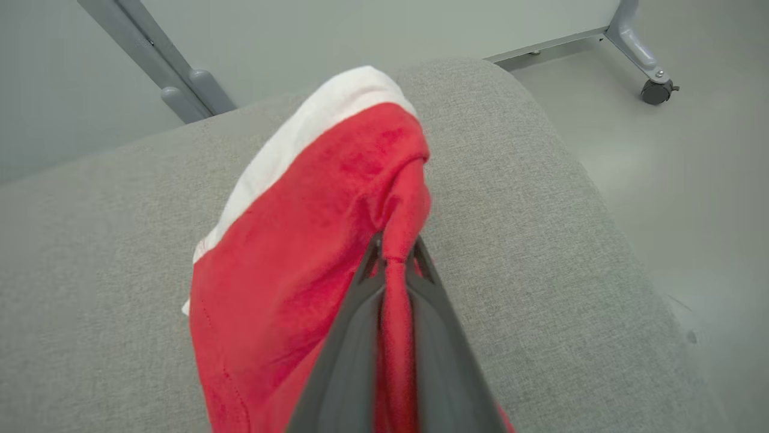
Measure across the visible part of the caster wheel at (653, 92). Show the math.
True size ≈ 6.2 cm
Opposite edges: (641, 92), (671, 93)
Size in pixels = sqrt((671 - 641)^2 + (93 - 92)^2) = 30 px
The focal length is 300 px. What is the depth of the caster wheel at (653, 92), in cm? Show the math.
Depth = focal length * true size / size in pixels = 300 * 6.2 / 30 = 62.0 cm
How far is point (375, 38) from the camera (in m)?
0.537
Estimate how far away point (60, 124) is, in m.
0.520
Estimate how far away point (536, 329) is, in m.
0.159
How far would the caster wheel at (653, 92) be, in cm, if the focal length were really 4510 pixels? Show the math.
Depth = focal length * true size / size in pixels = 4510 * 6.2 / 30 = 932.1 cm
